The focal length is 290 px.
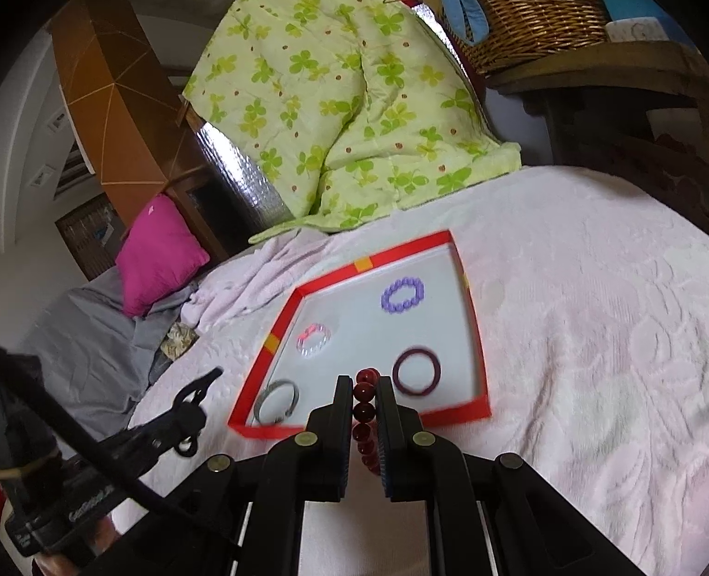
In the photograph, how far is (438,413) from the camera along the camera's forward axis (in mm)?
176

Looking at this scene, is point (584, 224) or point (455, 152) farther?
point (455, 152)

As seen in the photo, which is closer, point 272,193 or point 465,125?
point 465,125

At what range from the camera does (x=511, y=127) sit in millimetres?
775

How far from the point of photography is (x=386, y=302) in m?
0.347

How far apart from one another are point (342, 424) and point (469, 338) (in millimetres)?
190

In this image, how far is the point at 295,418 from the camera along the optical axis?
10.48 inches

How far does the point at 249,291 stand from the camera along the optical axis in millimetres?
640

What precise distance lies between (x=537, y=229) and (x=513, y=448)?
303mm

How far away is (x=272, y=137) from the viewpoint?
86.8 centimetres

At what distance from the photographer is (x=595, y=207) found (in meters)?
0.300

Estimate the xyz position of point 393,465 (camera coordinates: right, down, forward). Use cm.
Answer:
(1.1, 5.0, 6.9)

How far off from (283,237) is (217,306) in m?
0.247

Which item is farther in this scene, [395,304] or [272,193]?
[272,193]

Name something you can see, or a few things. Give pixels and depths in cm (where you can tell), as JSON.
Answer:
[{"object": "red-rimmed tray", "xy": [363, 263], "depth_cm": 42.9}, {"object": "maroon ring", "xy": [416, 364]}, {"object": "purple bead bracelet", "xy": [402, 297]}, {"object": "silver bangle", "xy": [276, 402]}, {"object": "dark red bead bracelet", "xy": [365, 400]}]

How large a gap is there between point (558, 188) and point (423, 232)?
0.273m

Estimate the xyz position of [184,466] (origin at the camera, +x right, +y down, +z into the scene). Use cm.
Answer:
(-23.6, 23.7, 27.9)

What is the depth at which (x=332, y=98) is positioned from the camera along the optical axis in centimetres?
74.7
